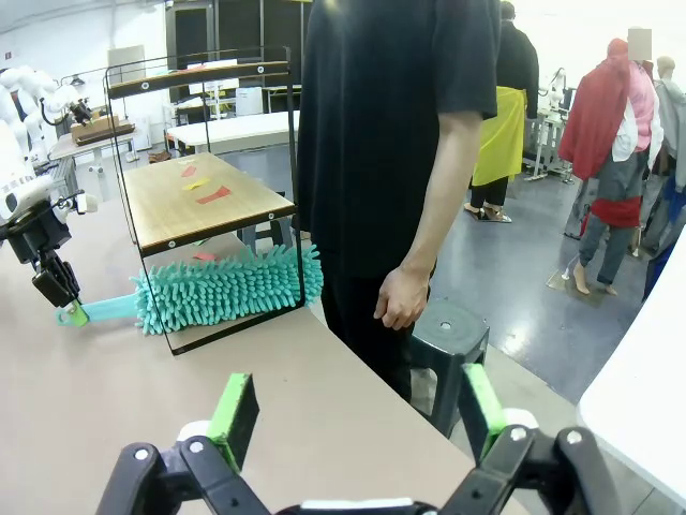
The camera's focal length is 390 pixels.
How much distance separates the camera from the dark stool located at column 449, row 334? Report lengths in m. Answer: 1.206 m.
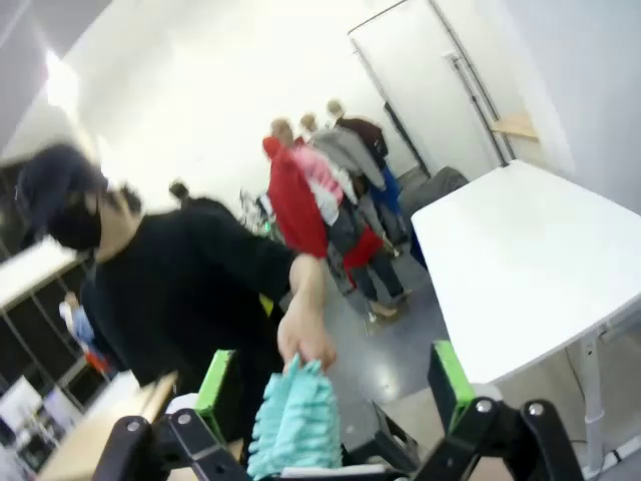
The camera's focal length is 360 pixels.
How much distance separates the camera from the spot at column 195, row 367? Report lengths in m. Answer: 0.694 m.
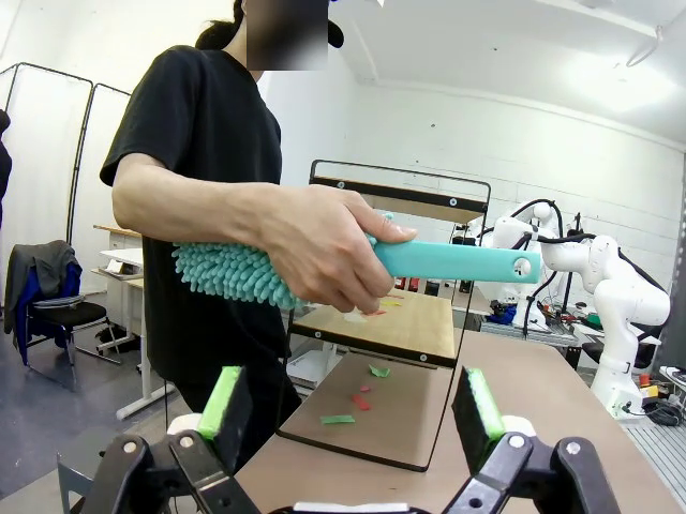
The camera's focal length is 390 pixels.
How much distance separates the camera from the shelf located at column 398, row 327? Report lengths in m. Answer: 0.518 m.
